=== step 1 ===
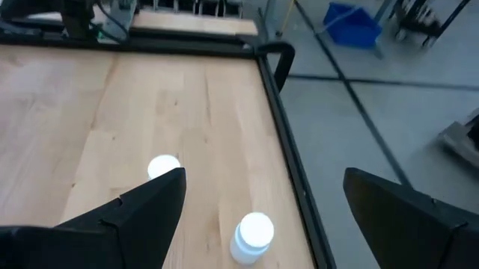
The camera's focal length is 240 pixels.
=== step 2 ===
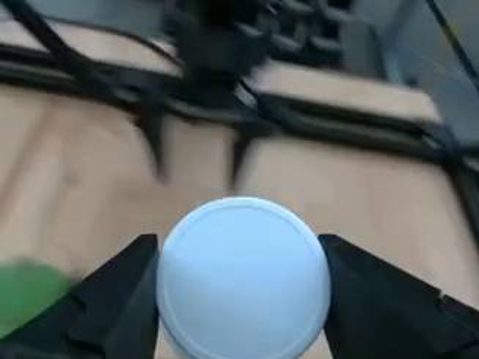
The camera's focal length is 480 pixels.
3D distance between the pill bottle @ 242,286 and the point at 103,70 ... 0.61 meters
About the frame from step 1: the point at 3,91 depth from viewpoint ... 0.40 meters
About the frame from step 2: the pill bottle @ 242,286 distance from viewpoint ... 0.10 meters
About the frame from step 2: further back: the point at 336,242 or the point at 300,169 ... The point at 300,169
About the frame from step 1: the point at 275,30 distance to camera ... 2.42 meters
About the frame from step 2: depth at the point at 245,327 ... 0.10 meters
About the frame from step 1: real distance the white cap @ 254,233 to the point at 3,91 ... 0.47 meters
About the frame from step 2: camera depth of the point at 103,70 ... 0.65 meters
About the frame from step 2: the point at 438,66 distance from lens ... 2.93 meters
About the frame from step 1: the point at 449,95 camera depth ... 2.22 meters
